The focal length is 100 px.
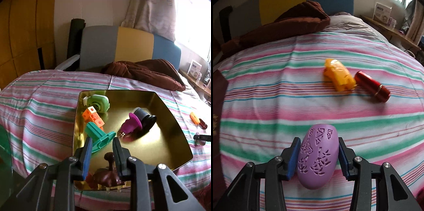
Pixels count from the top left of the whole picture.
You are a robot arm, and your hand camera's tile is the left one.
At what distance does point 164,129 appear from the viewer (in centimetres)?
28.3

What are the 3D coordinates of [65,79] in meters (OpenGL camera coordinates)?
(-0.205, 0.137, -0.481)

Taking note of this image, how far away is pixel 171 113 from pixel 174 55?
996 millimetres

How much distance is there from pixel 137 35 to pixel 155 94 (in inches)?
32.79

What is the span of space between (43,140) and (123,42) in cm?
103.2

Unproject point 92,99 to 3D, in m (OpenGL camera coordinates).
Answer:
(-0.036, 0.016, -0.288)

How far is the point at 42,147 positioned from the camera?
20.7 centimetres

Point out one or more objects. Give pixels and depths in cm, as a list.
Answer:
- gold tray (161, 146): 23.8 cm

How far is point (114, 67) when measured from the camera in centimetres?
52.1

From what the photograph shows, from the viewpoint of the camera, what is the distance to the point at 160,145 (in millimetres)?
241

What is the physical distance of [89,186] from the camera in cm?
13.0

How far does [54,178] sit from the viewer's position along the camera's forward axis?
56 millimetres

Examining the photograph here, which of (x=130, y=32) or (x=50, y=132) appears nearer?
(x=50, y=132)

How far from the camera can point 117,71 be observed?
0.532m

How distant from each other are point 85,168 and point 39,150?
21.2 cm

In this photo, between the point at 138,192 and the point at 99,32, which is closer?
the point at 138,192

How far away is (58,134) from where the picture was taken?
24.6 cm

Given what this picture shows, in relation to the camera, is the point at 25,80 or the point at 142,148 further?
the point at 25,80
